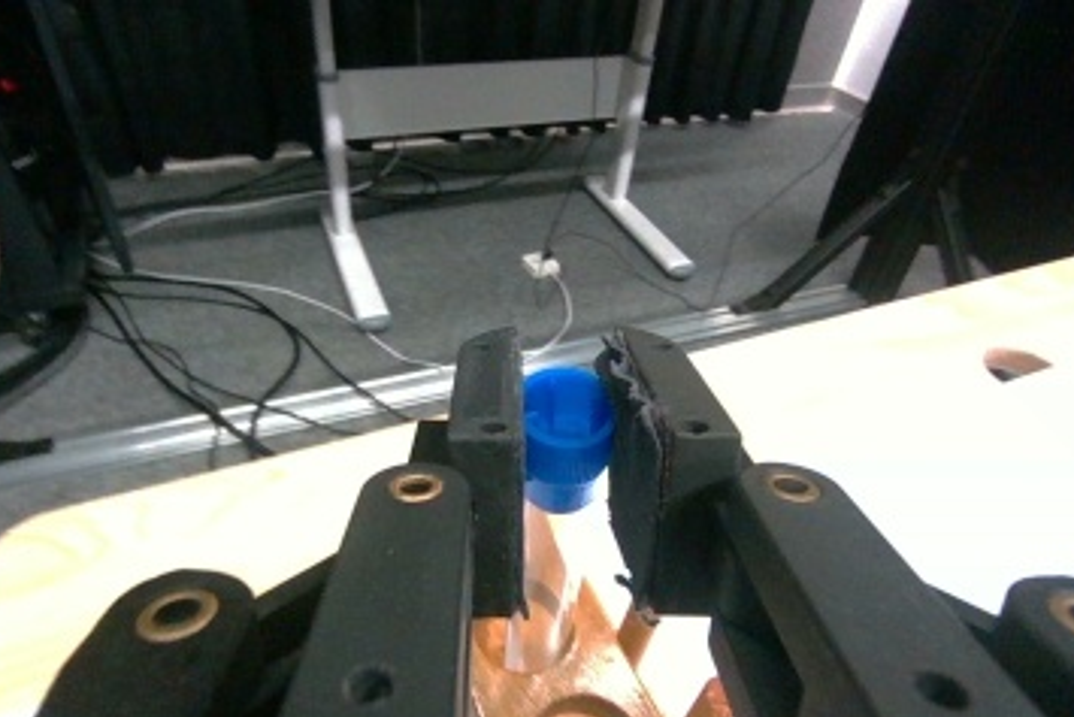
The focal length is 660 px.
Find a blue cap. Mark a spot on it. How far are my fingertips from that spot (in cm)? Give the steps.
Where the fingertips would meet: pixel (557, 407), depth ~ 11.4 cm
Blue cap: pixel (567, 437), depth ~ 9.5 cm
Ahead = object depth - fingertip depth = 9.5 - 11.4 = -1.9 cm
Right of the fingertips ~ 0.0 cm
Down from the fingertips ~ 0.3 cm
Distance = sqrt(ahead**2 + right**2 + down**2) = sqrt((-1.9)**2 + 0.0**2 + 0.3**2) = 1.9 cm
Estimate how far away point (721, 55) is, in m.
2.171
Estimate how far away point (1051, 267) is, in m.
0.503
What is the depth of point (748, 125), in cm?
239.4
